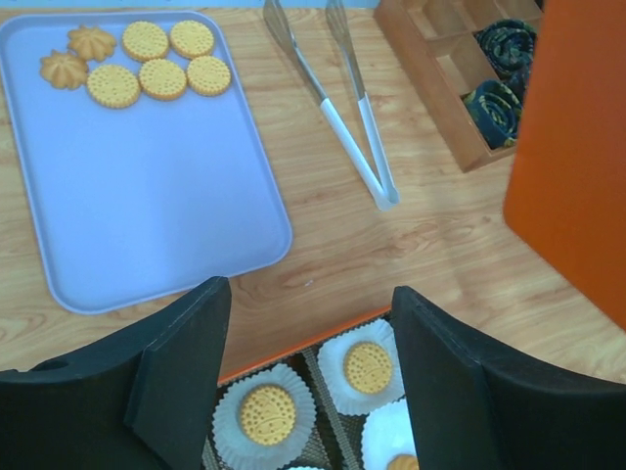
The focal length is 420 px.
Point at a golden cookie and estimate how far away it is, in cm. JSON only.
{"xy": [266, 410], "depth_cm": 36.5}
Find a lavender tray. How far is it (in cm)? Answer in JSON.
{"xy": [159, 215], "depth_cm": 40.2}
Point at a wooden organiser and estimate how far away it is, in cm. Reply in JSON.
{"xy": [430, 51], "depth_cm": 53.4}
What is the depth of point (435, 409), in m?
0.098
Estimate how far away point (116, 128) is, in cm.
41.5
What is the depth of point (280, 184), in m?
0.457
